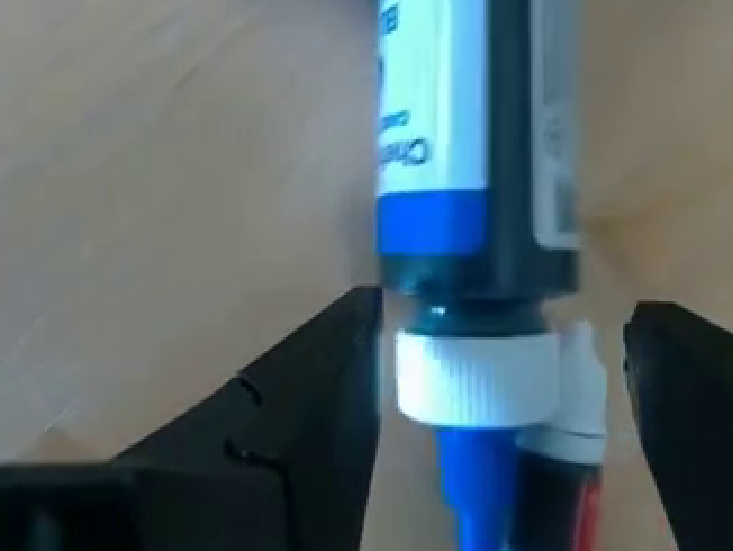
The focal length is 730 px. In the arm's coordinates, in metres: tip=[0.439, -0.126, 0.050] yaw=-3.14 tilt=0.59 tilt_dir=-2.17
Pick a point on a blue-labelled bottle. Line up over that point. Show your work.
Blue-labelled bottle: pixel (477, 237)
Spot straight below the gripper: (500, 322)
Error right in the image ≈ -0.005 m
Error up in the image ≈ 0.013 m
Image right, in the arm's axes = (cos(yaw), sin(yaw)) = (cos(-3.14), sin(-3.14)) = (-1.000, -0.002)
Image up, in the arm's axes = (-sin(yaw), cos(yaw)) = (0.002, -1.000)
Move = error right × image right + error up × image up = -0.005 × (-1.000, -0.002) + 0.013 × (0.002, -1.000) = (0.005, -0.013) m
Goal = tip + move = (0.439, -0.126) + (0.005, -0.013) = (0.444, -0.139) m
Distance to move = √(0.005² + (-0.013)²) = 0.014 m
Lined up before moving (within 0.02 m)? 0.014 < 0.02, so yes
